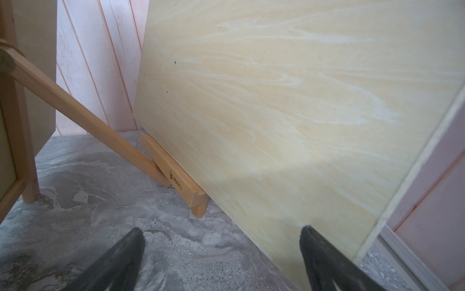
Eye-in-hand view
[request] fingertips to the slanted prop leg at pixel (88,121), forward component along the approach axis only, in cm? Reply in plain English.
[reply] The slanted prop leg at pixel (88,121) is 12.1 cm ahead.
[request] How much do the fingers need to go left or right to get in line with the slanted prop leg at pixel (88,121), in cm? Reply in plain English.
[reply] Something like 16.3 cm to the left.
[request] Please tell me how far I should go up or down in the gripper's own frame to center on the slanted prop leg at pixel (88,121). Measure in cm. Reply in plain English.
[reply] 2.3 cm up in the tool frame.
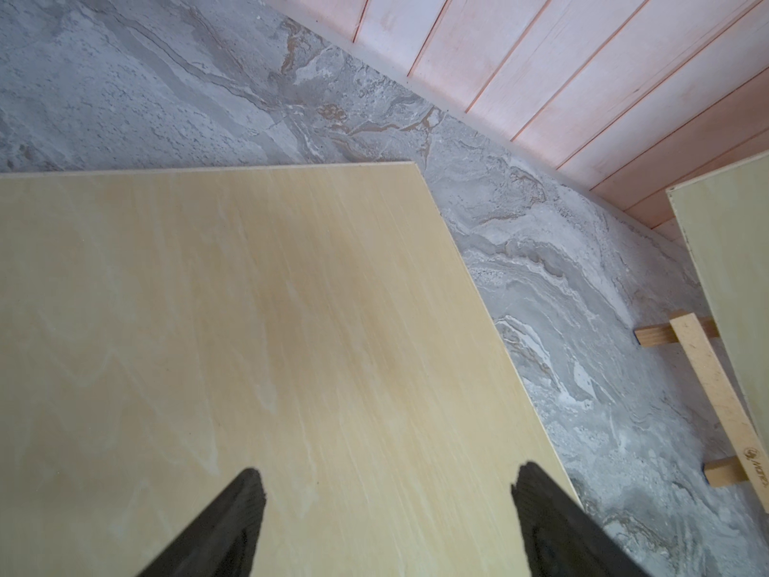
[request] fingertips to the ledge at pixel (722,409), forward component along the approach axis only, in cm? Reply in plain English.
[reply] The ledge at pixel (722,409) is 16.5 cm ahead.
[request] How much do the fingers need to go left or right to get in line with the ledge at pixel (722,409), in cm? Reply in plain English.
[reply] Something like 31.5 cm to the right.
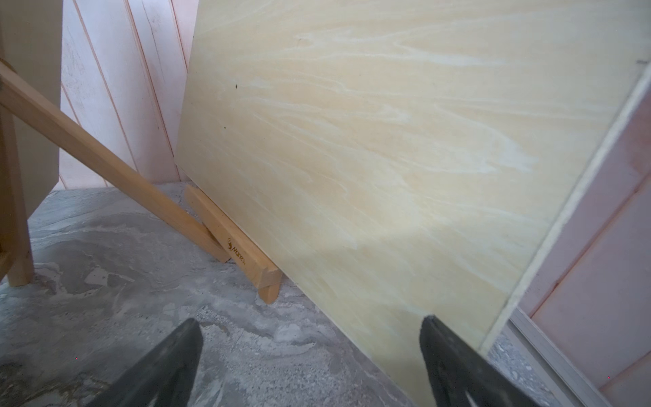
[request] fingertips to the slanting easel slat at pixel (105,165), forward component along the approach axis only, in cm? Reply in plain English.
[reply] The slanting easel slat at pixel (105,165) is 11.6 cm ahead.
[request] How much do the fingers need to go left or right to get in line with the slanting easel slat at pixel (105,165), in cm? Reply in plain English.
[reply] Something like 17.2 cm to the left.
